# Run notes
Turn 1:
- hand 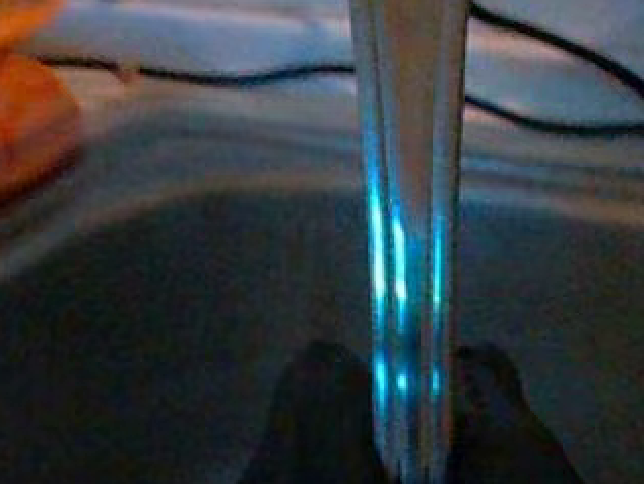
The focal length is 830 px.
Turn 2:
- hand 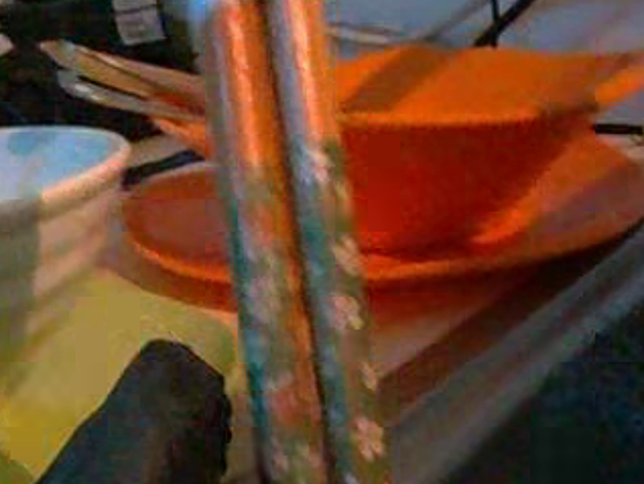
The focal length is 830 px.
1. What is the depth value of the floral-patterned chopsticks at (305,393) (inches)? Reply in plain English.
3.4 inches from the camera.
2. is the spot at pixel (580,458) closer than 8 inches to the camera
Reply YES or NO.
YES
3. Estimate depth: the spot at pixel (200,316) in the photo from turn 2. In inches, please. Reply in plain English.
That's 9.9 inches.
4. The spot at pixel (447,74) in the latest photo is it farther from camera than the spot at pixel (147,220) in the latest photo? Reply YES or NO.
YES
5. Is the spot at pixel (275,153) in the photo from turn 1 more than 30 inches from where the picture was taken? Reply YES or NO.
NO
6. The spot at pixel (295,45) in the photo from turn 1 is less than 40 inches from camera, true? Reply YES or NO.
YES
